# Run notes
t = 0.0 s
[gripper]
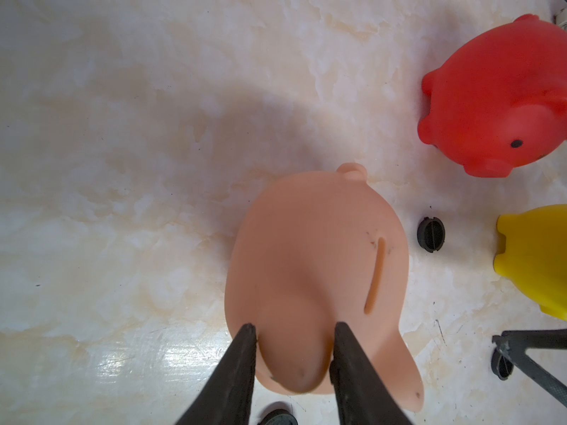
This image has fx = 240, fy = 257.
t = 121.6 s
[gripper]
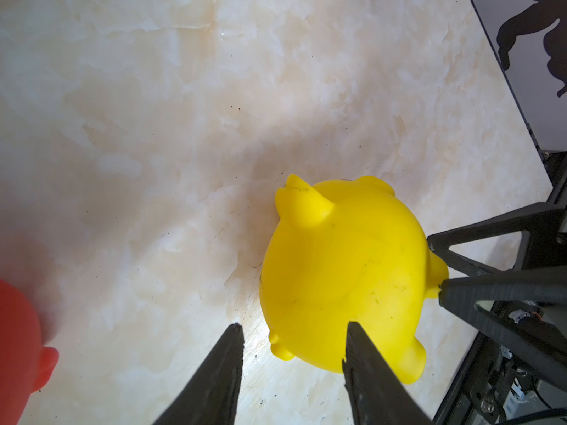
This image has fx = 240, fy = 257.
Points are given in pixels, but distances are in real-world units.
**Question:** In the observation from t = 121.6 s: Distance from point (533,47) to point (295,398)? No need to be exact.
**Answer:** approx. 56 centimeters

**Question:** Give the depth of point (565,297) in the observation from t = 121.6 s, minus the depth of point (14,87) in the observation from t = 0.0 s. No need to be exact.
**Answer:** -4 centimeters

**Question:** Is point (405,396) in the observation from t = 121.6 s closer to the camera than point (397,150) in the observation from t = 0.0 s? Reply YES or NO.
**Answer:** YES

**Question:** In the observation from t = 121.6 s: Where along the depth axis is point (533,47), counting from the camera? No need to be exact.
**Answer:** approx. 34 centimeters

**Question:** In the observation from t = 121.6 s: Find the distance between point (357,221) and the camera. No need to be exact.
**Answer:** approx. 13 centimeters

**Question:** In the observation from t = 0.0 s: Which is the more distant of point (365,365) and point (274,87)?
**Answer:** point (274,87)

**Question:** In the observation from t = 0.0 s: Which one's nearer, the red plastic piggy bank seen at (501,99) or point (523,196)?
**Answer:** the red plastic piggy bank seen at (501,99)

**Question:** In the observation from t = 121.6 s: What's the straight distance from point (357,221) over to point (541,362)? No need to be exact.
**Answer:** approx. 11 centimeters

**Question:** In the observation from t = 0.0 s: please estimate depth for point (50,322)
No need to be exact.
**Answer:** approx. 15 centimeters

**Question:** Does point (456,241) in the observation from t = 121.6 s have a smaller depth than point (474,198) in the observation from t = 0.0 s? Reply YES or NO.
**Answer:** YES

